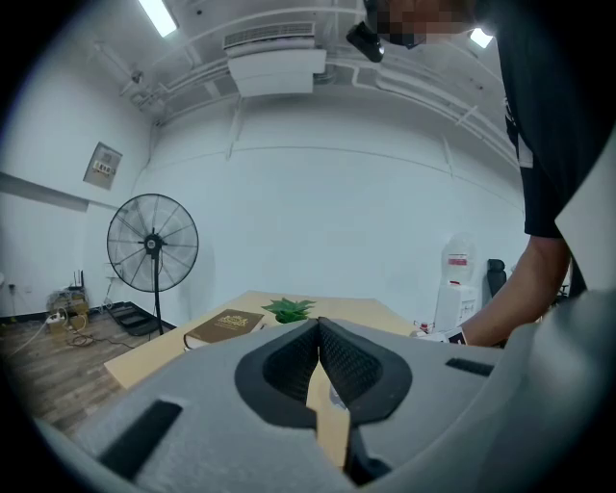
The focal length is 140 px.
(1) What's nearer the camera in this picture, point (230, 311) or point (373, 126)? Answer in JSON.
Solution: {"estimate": "point (230, 311)"}
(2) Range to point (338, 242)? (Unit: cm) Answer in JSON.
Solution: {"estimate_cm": 121}
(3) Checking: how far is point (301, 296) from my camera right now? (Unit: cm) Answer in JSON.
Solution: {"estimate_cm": 115}
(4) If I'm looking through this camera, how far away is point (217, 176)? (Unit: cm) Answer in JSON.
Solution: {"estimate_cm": 127}
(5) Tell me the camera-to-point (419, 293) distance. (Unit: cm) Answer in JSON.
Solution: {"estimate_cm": 116}
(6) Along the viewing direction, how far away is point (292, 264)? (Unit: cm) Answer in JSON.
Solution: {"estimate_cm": 120}
